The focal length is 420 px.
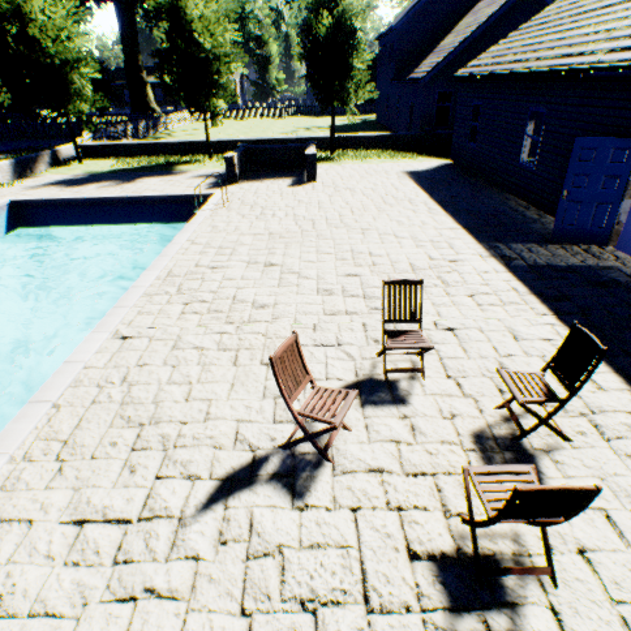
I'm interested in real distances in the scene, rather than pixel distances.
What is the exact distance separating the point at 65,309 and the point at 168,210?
17.1 feet

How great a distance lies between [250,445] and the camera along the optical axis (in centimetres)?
441

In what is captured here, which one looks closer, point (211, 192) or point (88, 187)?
point (211, 192)

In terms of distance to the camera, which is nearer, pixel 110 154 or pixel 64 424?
pixel 64 424

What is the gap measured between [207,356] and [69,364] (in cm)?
188

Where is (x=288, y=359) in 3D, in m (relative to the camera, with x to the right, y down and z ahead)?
(-0.27, 0.44, 4.14)

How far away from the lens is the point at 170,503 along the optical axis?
380 cm

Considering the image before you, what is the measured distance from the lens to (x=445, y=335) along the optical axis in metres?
6.23

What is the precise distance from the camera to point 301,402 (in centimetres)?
499

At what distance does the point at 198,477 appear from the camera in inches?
159

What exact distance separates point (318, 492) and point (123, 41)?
192ft

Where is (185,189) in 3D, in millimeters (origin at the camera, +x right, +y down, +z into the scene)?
(-4936, -4759, 15908)

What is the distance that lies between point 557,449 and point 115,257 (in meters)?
16.2

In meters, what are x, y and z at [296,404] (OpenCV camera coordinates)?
(-0.23, 1.07, 4.95)

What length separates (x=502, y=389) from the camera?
5112 millimetres

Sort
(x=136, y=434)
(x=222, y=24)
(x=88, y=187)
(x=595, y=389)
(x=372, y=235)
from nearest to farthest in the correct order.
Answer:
(x=136, y=434) → (x=595, y=389) → (x=372, y=235) → (x=88, y=187) → (x=222, y=24)

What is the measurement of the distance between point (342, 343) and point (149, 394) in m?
2.70

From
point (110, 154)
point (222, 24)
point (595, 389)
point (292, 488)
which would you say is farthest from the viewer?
point (110, 154)

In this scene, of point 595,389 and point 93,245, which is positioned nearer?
point 595,389

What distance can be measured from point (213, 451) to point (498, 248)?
782 cm

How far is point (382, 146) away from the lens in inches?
944

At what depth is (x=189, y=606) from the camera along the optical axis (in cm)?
302

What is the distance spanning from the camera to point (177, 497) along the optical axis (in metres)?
3.86
